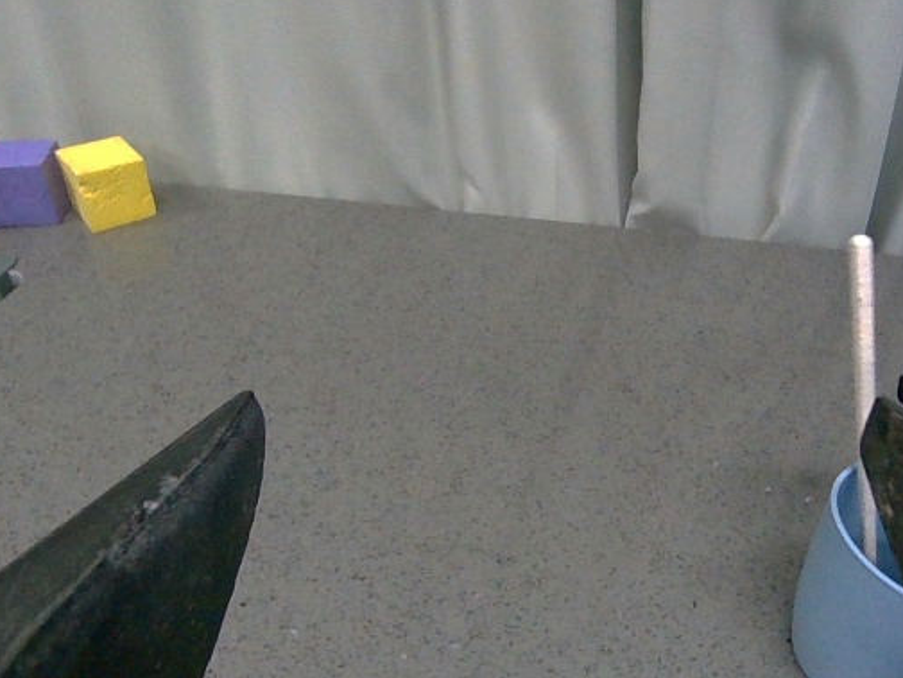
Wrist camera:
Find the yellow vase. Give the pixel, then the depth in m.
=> Can't see any yellow vase
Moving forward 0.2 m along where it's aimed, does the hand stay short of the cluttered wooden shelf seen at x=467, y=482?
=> Cluttered wooden shelf not visible
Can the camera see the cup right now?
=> Yes
